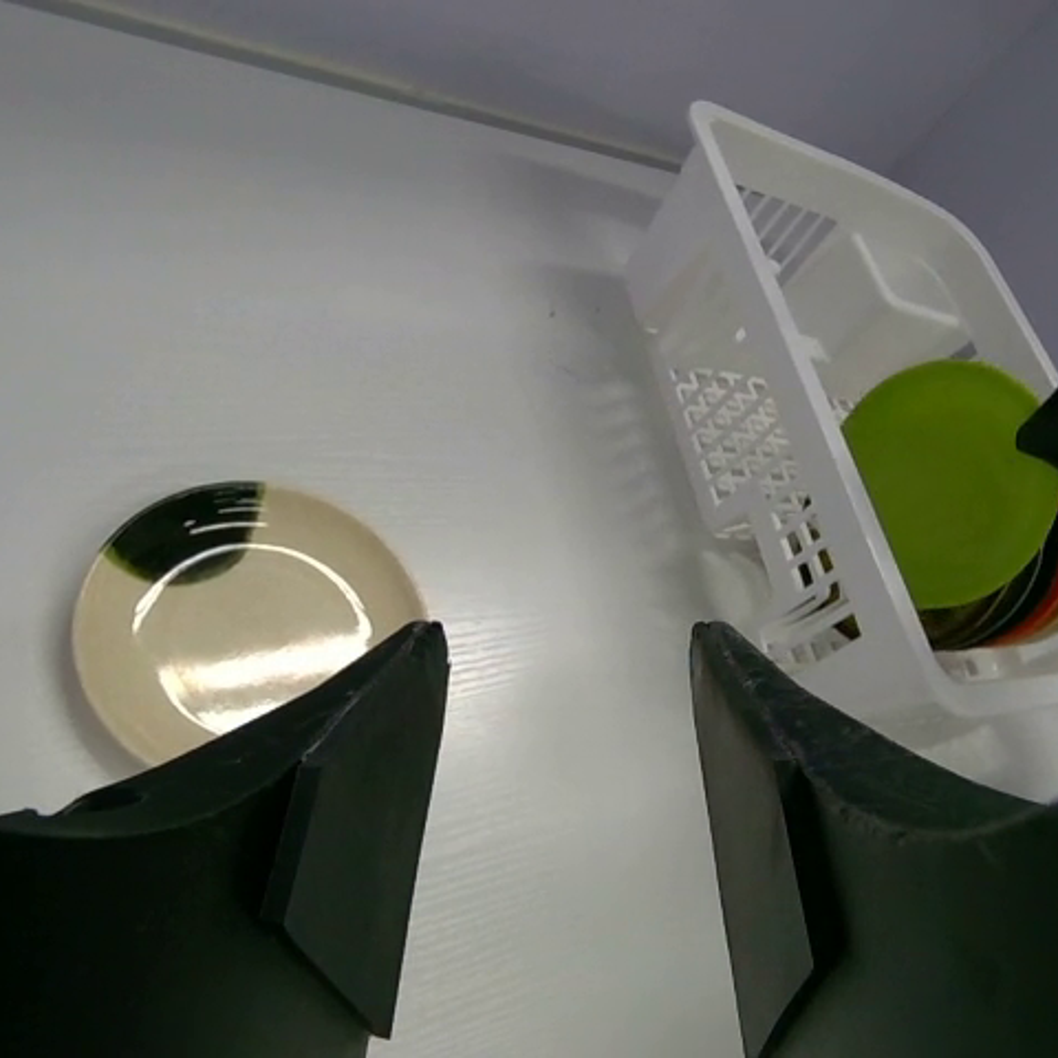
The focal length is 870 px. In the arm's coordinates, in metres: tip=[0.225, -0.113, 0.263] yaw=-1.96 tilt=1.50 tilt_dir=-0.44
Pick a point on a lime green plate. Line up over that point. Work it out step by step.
Lime green plate: at (957, 474)
Where the gripper would land: (253, 904)
Error right in the picture ~ 0.323 m
Error up in the picture ~ 0.244 m
Picture right, in the arm's axes = (cos(yaw), sin(yaw)) = (cos(-1.96), sin(-1.96)) = (-0.379, -0.925)
Picture up, in the arm's axes = (-sin(yaw), cos(yaw)) = (0.925, -0.379)
Move = error right * picture right + error up * picture up = 0.323 * (-0.379, -0.925) + 0.244 * (0.925, -0.379) = (0.103, -0.391) m
Goal = tip + move = (0.225, -0.113) + (0.103, -0.391) = (0.328, -0.504) m
Distance to move = sqrt(0.103**2 + (-0.391)**2) = 0.404 m
Already lined up (within 0.02 m)? 0.404 >= 0.02, so no
